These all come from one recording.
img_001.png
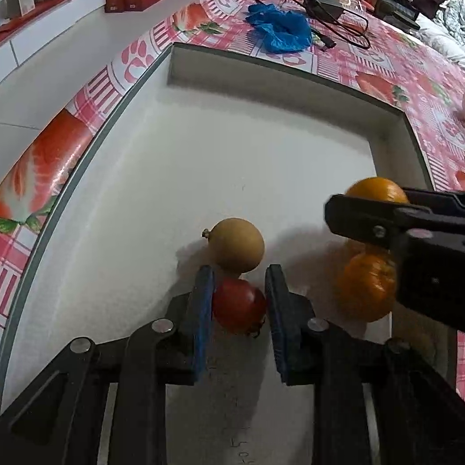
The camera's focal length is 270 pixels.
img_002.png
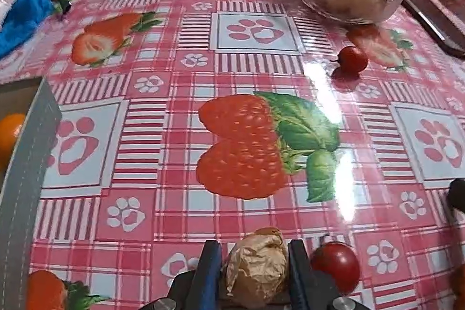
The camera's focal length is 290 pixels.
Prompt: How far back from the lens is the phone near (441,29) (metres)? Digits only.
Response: 0.279

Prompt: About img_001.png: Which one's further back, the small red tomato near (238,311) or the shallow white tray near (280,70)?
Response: shallow white tray

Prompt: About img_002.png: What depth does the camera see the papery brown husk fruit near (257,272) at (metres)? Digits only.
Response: 0.094

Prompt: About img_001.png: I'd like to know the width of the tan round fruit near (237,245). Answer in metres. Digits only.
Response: 0.023

